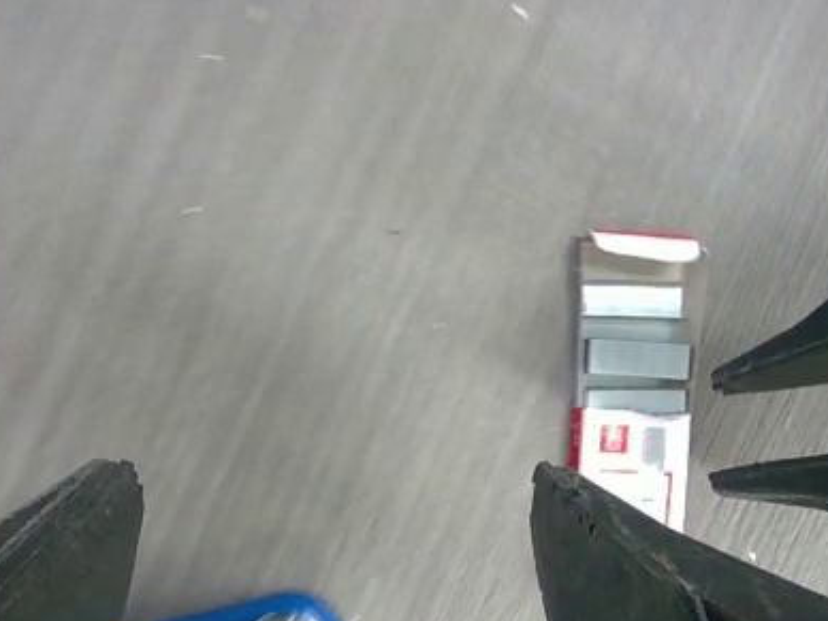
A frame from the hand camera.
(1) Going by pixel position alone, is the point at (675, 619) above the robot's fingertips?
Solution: No.
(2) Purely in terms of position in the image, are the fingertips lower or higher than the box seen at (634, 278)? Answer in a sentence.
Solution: In the image, the fingertips appear lower than the box seen at (634, 278).
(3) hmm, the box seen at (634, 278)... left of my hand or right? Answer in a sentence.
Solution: To line up with the box seen at (634, 278), the gripper must shift right.
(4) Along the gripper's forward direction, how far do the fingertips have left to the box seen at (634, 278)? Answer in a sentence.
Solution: Depth-wise, along the approach, the box seen at (634, 278) lies in front of the fingers by 13.4 cm.
